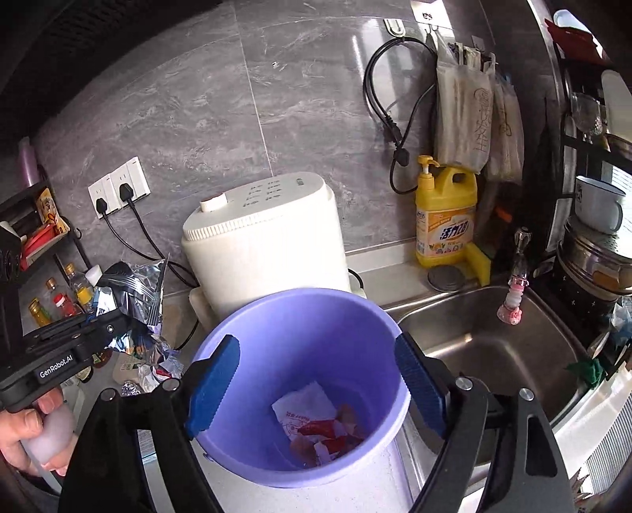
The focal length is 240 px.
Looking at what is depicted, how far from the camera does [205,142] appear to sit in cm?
37.3

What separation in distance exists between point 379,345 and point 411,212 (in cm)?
37.7

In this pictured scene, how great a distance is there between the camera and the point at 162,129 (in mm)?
339

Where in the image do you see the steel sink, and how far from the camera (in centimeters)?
[494,347], 44.0 centimeters

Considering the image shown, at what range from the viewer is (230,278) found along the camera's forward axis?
0.258 m

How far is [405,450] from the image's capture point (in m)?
0.220

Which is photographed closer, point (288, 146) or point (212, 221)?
point (212, 221)

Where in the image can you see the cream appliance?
[261, 245]

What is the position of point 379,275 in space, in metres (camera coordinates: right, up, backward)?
(0.139, -0.010, -0.523)

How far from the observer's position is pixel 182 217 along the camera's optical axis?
443mm

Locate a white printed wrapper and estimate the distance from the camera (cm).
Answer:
[304, 407], 28.5 cm

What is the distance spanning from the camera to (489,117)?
0.302m

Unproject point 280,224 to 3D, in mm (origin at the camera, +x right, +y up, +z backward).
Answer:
(-35, 46, -238)

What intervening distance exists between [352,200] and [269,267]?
0.284 metres

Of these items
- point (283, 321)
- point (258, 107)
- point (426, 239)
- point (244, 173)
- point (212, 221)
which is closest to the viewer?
point (212, 221)

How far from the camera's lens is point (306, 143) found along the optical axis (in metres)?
0.402

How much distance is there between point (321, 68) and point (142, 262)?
1.873 ft

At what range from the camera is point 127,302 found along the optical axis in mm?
123

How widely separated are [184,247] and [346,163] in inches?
12.92
